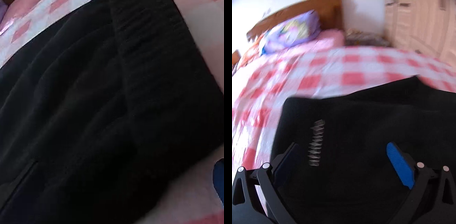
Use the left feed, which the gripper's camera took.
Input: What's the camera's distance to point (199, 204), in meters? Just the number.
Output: 0.108
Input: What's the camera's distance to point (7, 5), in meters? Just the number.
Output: 1.488
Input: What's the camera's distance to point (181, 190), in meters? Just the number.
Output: 0.118
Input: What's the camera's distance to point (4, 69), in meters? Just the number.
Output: 0.281
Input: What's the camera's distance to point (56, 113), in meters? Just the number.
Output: 0.180
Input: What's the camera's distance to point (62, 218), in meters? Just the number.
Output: 0.130
